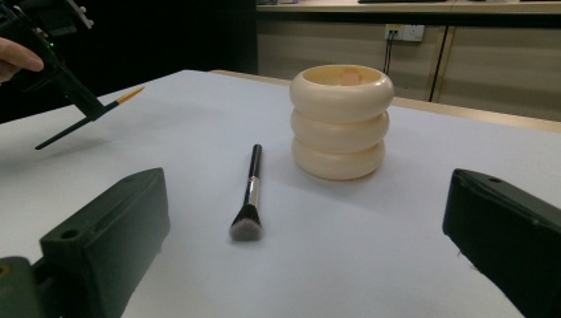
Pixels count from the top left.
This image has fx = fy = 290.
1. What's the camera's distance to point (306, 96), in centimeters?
Estimated at 26.7 cm.
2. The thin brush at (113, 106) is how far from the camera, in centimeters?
Roughly 38.4 cm from the viewpoint.
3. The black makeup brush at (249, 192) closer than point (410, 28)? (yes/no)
yes
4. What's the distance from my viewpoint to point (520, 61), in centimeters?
Close to 120.2 cm.
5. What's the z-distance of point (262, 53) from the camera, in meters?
Depth: 1.857 m.
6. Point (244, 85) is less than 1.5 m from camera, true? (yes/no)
yes
